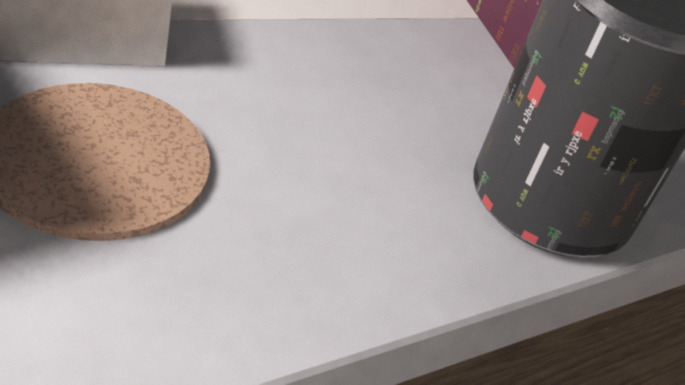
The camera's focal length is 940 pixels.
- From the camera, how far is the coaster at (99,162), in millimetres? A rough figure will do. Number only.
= 366
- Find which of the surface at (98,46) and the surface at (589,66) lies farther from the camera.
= surface at (98,46)
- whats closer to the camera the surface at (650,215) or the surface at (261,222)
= surface at (261,222)
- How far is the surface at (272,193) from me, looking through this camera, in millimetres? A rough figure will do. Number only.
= 380
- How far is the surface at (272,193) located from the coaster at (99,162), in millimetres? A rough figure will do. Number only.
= 69
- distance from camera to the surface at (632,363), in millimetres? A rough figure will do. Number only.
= 1399
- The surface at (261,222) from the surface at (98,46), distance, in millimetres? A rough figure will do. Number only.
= 114
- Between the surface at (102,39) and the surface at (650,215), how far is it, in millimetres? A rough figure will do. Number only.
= 255
